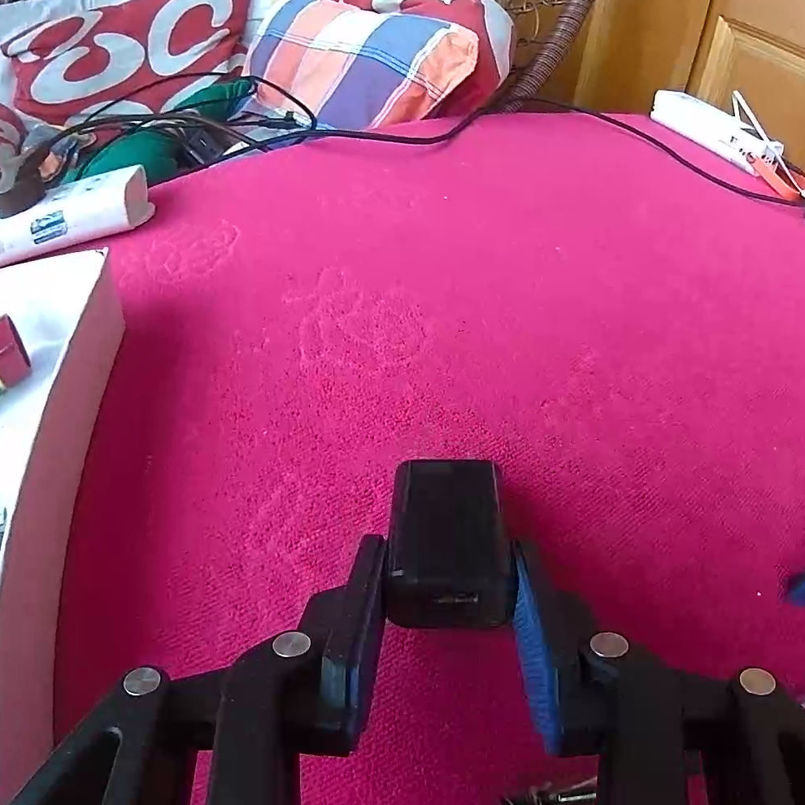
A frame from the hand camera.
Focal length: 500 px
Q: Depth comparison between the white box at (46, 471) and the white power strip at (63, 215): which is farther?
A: white power strip
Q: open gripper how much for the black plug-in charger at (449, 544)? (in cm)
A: 2.7
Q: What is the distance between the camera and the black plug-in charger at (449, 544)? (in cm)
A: 10.9
